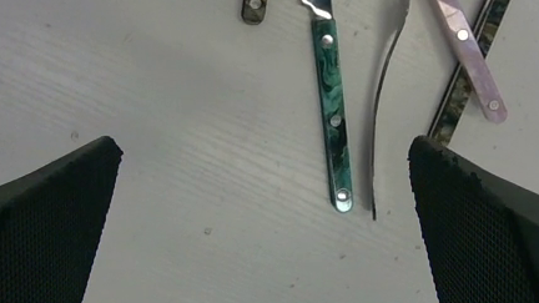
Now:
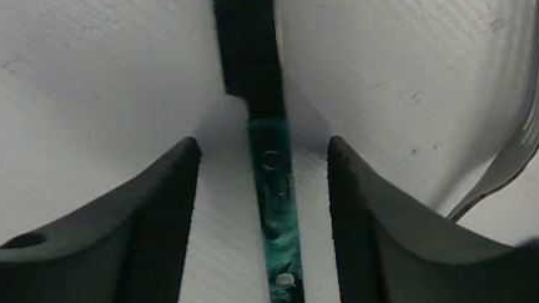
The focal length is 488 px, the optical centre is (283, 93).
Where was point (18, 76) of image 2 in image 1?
[133, 45]
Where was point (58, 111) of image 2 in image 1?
[158, 60]
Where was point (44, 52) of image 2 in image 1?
[146, 27]
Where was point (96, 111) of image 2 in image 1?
[179, 55]
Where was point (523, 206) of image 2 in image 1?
[424, 52]
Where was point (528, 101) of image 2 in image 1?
out of view
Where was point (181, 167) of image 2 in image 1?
on the gripper
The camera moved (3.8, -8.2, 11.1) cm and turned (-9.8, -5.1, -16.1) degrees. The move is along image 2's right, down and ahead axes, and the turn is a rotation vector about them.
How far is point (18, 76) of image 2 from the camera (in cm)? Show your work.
In image 1: (133, 45)
Lens distortion: small
Without the rotation = (133, 45) rotated by (9.8, 5.1, 16.1) degrees = (205, -73)
Parallax in x = 205 − 18 = 187 px
Pixels from centre = 205 − 283 = -78 px
Depth = (focal length × move right − pixels from centre × move ahead) / parallax = (488 × 3.8 − (-78) × 11.1) / 187 = (1854.4 − (-865.8)) / 187 = 2720.2 / 187 = 14.5 cm
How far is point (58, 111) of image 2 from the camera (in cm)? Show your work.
In image 1: (158, 60)
Lens distortion: small
Without the rotation = (158, 60) rotated by (9.8, 5.1, 16.1) degrees = (226, -52)
Parallax in x = 226 − 58 = 168 px
Pixels from centre = 226 − 283 = -57 px
Depth = (focal length × move right − pixels from centre × move ahead) / parallax = (488 × 3.8 − (-57) × 11.1) / 168 = (1854.4 − (-632.7)) / 168 = 2487.1 / 168 = 14.8 cm
